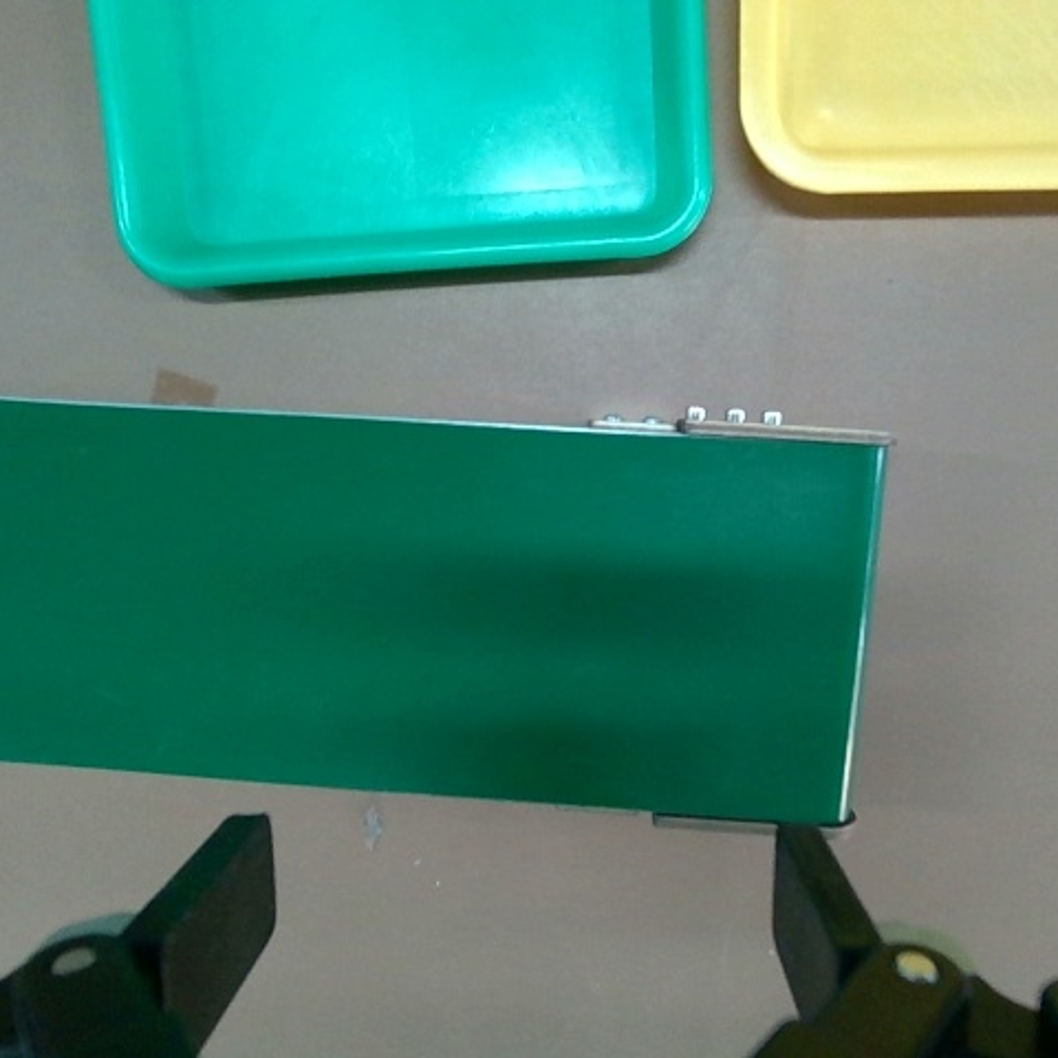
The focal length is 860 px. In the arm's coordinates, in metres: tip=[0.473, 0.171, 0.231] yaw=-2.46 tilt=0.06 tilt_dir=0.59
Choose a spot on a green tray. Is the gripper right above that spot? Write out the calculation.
Green tray: pixel (406, 133)
Where the gripper would land: (582, 640)
Gap right in the picture ~ -0.077 m
Gap up in the picture ~ 0.211 m
Picture right, in the arm's axes = (cos(yaw), sin(yaw)) = (cos(-2.46), sin(-2.46)) = (-0.777, -0.630)
Picture up, in the arm's axes = (-sin(yaw), cos(yaw)) = (0.630, -0.777)
Move = gap right * picture right + gap up * picture up = -0.077 * (-0.777, -0.630) + 0.211 * (0.630, -0.777) = (0.193, -0.115) m
Target = tip + move = (0.473, 0.171) + (0.193, -0.115) = (0.666, 0.056) m
Distance to move = sqrt(0.193**2 + (-0.115)**2) = 0.225 m
Lined up (within 0.02 m)? 0.225 >= 0.02, so no
